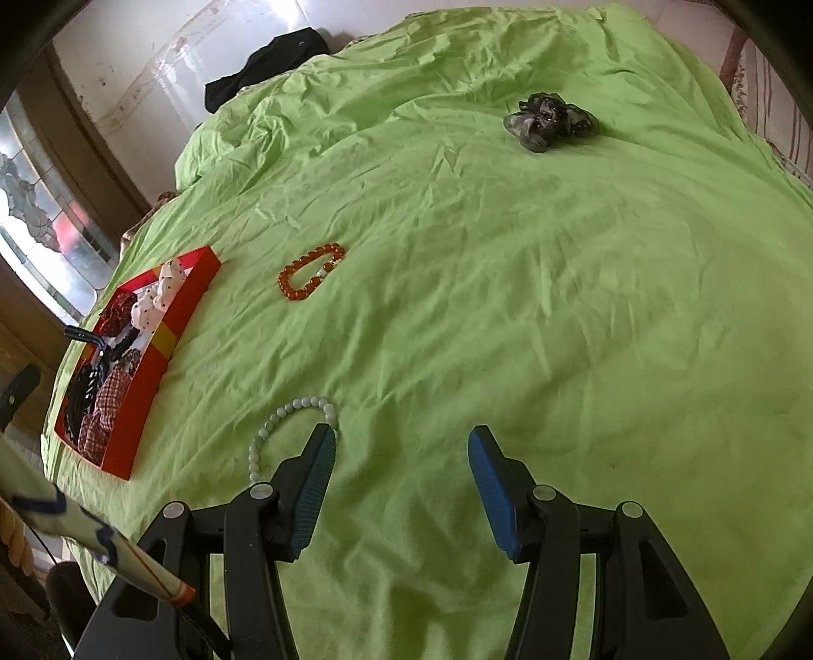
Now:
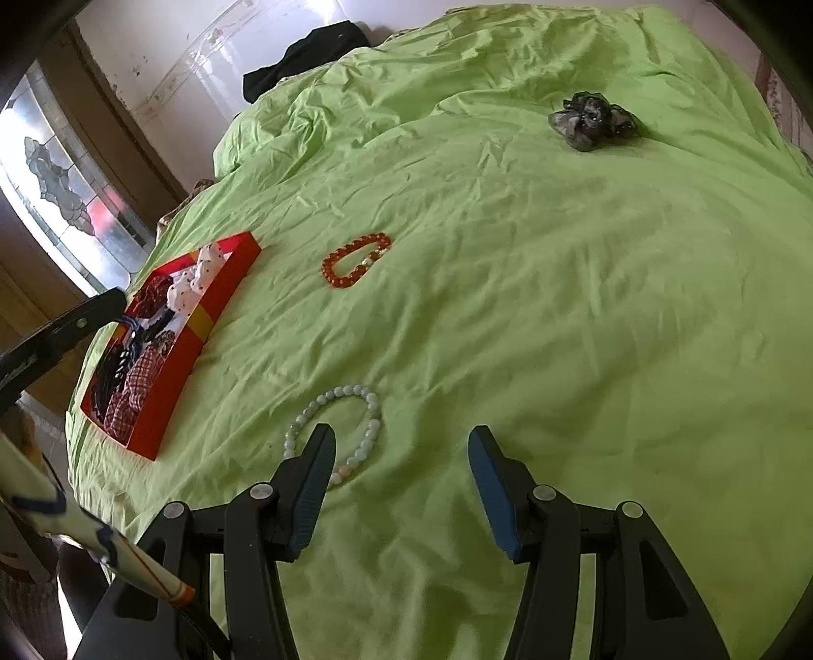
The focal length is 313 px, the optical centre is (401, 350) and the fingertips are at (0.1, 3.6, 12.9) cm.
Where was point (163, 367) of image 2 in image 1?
[130, 386]
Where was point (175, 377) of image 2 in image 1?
[143, 396]
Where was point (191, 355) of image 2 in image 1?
[157, 372]
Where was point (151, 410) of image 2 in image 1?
[121, 430]
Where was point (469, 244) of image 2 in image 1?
[420, 251]
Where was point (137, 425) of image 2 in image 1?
[110, 445]
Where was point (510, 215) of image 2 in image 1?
[461, 219]
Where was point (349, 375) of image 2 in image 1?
[306, 387]
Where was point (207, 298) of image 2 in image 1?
[169, 315]
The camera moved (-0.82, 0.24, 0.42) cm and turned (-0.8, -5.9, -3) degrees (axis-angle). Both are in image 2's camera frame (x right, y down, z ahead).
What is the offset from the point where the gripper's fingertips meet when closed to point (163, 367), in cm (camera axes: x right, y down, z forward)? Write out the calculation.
Match in image 1: (130, 386)
Lens distortion: too large to triangulate
Depth by eye ≈ 21.4 cm
Right of the camera ≈ -20.7 cm
Down from the camera ≈ 1.4 cm
From the fingertips = (right, down, depth) − fingertips = (-20.7, 1.4, 21.4) − (0.1, 3.6, 12.9) = (-20.8, -2.2, 8.5) cm
Between the fingers? no
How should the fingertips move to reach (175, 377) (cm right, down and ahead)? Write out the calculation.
Match in image 1: (143, 396)
Lens distortion: too large to triangulate
Depth by eye ≈ 22.6 cm
Right of the camera ≈ -20.2 cm
Down from the camera ≈ 2.4 cm
From the fingertips = (right, down, depth) − fingertips = (-20.2, 2.4, 22.6) − (0.1, 3.6, 12.9) = (-20.3, -1.2, 9.7) cm
Between the fingers? no
